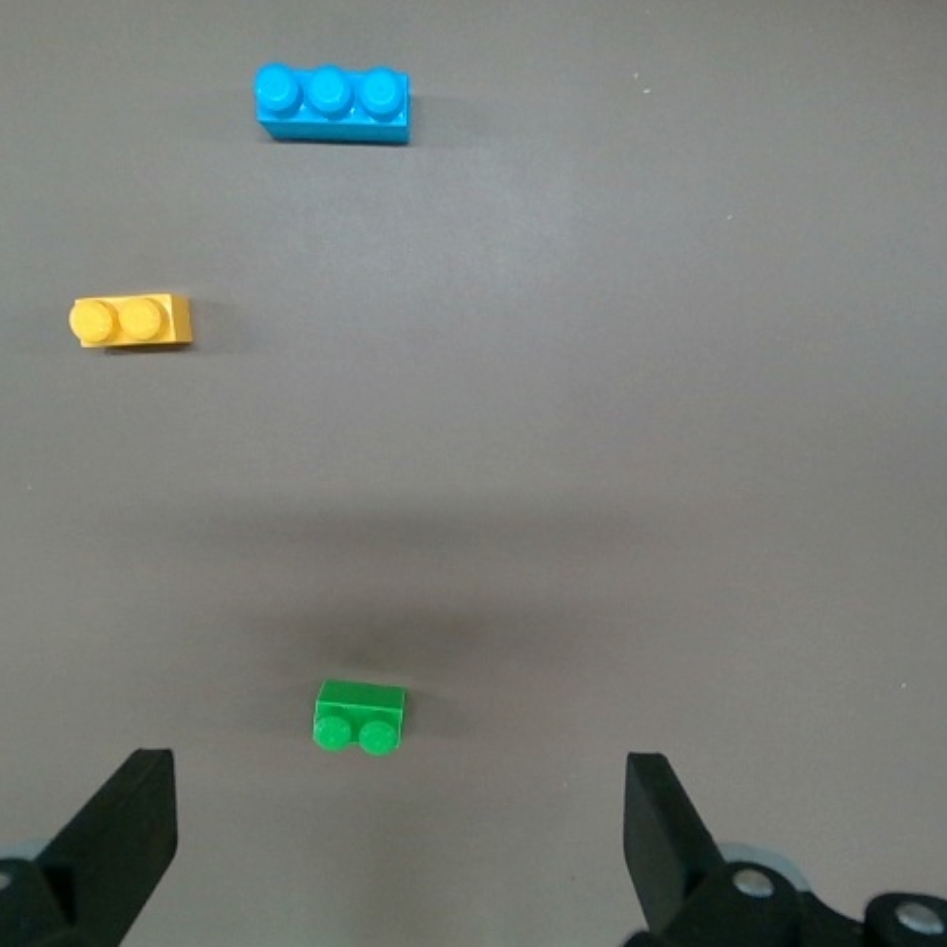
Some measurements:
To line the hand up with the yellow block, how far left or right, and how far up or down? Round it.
left: 21 cm; up: 14 cm
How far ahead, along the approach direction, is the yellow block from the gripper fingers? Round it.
roughly 33 cm
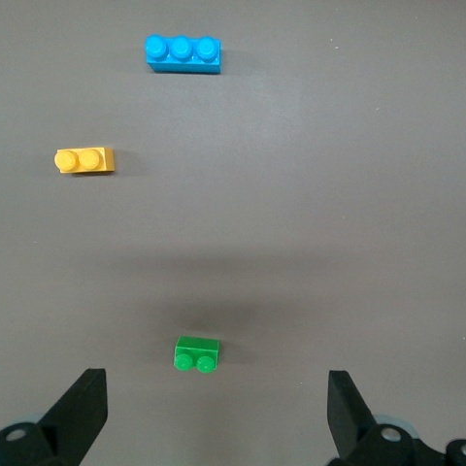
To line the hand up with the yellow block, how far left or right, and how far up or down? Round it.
left: 19 cm; up: 13 cm
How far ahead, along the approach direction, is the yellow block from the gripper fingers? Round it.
roughly 34 cm
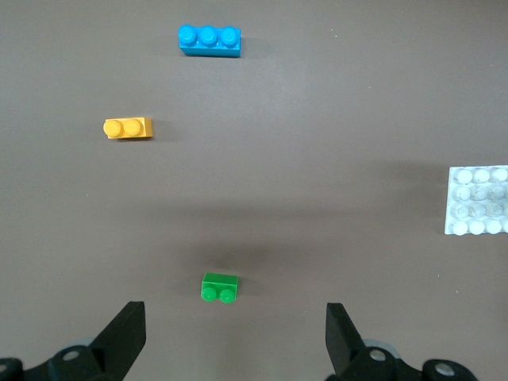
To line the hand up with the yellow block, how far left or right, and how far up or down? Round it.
left: 20 cm; up: 14 cm
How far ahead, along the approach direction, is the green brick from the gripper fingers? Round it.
roughly 38 cm
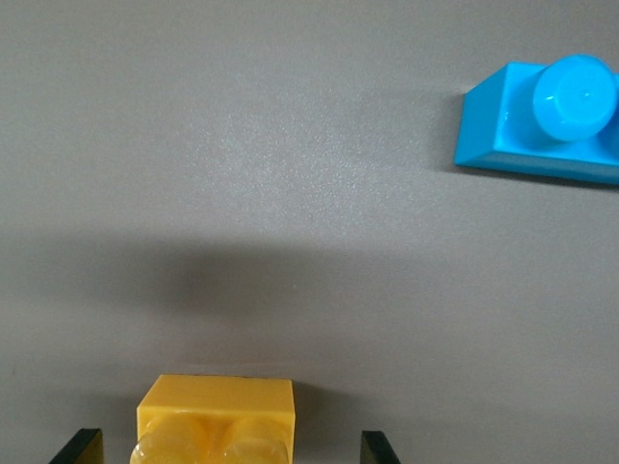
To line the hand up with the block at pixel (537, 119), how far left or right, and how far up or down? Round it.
right: 10 cm; up: 11 cm
